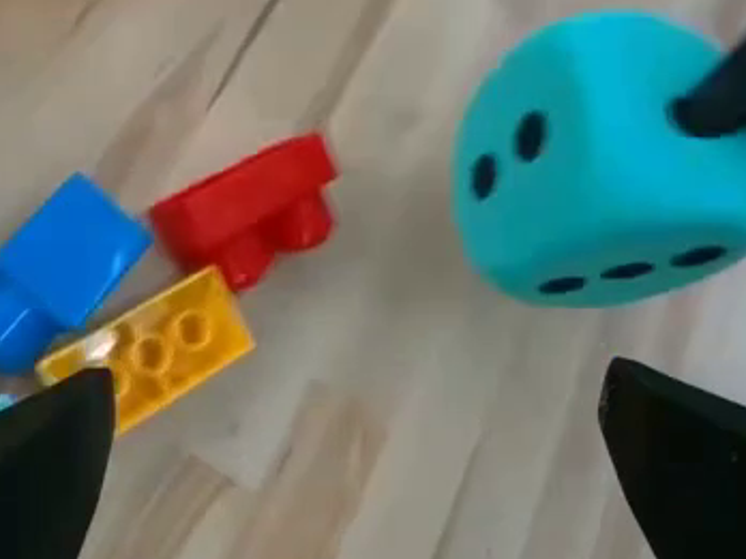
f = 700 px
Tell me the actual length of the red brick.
6.6 cm

